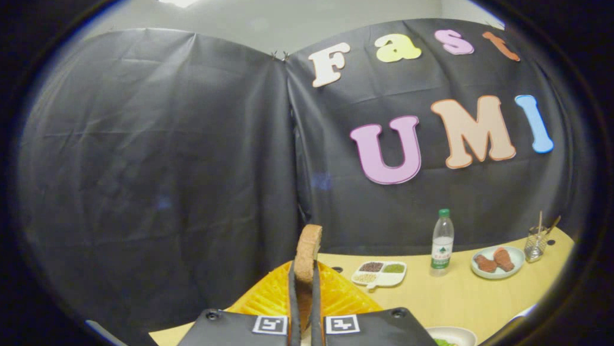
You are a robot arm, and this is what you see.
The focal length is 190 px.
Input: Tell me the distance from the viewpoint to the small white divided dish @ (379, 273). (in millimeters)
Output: It's about 495mm away.
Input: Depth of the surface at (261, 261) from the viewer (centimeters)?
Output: I'd estimate 73.1cm.
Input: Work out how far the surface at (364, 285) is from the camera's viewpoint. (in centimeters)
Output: About 46.1cm from the camera.
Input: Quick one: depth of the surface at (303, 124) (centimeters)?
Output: Approximately 108.1cm.
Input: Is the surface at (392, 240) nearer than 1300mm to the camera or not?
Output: yes
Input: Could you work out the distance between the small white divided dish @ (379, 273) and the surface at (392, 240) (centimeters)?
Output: About 34.7cm, straight-line.
